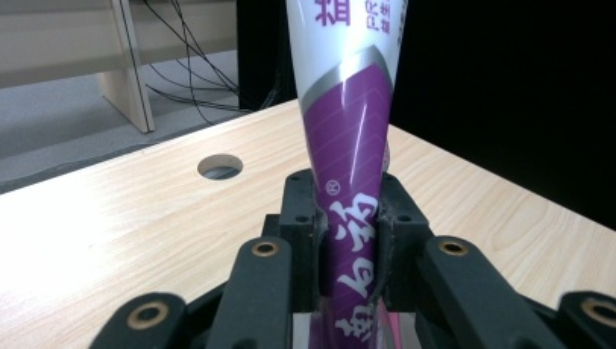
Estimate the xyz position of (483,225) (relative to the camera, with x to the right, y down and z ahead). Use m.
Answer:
(0.178, 0.052, 0.331)

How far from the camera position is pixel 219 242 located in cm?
28.4

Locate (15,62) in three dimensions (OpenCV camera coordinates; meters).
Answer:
(-0.978, -0.374, 1.110)

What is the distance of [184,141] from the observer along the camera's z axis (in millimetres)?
404

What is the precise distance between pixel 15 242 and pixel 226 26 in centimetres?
150.1

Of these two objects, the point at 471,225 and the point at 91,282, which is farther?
the point at 471,225

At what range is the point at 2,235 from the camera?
0.268m

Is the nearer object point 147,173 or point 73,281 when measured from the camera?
point 73,281

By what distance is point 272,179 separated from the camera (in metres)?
0.361

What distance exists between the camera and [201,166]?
14.72 inches

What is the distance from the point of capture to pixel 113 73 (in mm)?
1554

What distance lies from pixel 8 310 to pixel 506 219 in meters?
0.426

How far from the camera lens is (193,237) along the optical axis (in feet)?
0.937

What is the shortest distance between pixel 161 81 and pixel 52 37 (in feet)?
2.506

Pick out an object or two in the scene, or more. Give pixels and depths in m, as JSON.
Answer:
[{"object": "white-and-purple toothpaste tube", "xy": [349, 134], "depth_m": 0.078}]

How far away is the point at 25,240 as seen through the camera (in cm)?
26.7

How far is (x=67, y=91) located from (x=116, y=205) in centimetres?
193.2

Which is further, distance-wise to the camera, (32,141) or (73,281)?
(32,141)
